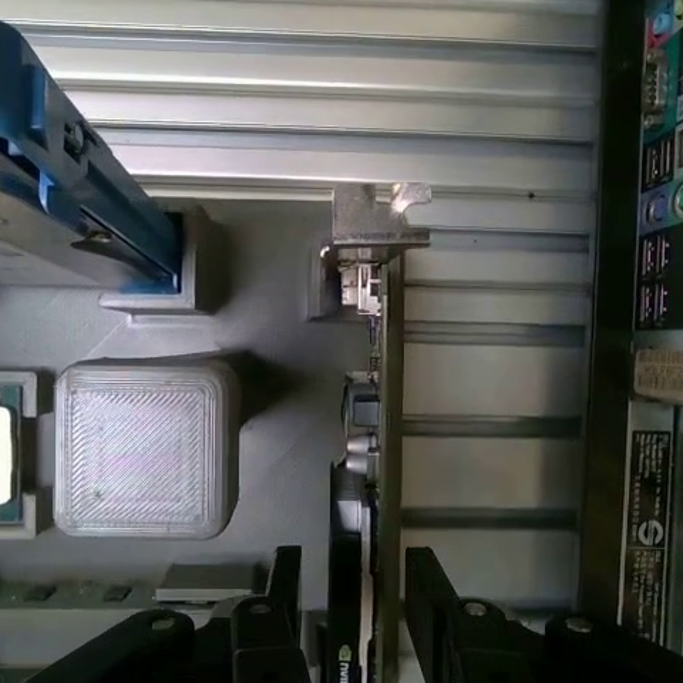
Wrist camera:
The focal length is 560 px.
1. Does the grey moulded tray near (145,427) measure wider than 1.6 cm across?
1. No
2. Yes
2
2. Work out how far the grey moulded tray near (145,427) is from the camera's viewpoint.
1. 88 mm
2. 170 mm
1
